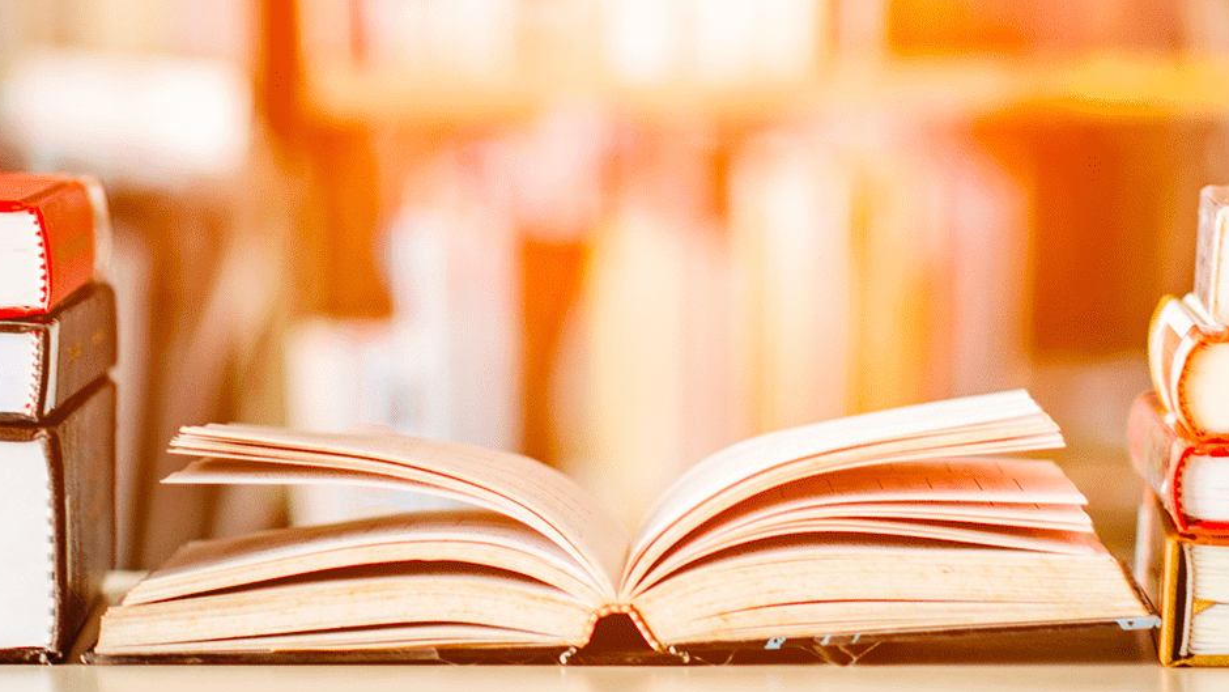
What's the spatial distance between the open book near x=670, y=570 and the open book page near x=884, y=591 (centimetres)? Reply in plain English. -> Measured in 3D, the distance from the open book near x=670, y=570 to the open book page near x=884, y=591 is 6.2 centimetres.
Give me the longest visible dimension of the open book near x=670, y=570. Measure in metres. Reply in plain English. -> Measured end to end, the open book near x=670, y=570 is approximately 0.288 metres.
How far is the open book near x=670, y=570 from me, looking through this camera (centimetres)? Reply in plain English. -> In camera coordinates, the open book near x=670, y=570 has a depth of 53.9 centimetres.
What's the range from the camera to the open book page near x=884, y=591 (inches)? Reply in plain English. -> The open book page near x=884, y=591 appears at a camera distance of 20.7 inches.
